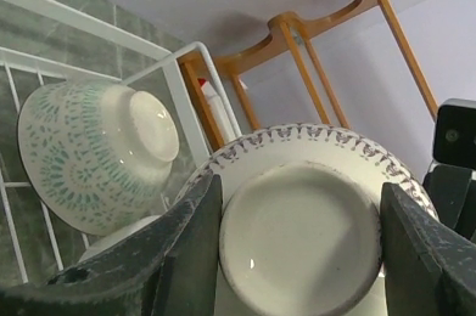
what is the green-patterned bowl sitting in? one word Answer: rack
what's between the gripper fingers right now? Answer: a smooth, pale rounded dish
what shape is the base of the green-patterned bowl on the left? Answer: It's a round, ring-like foot.
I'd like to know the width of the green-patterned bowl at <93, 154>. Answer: 9.9 centimetres.
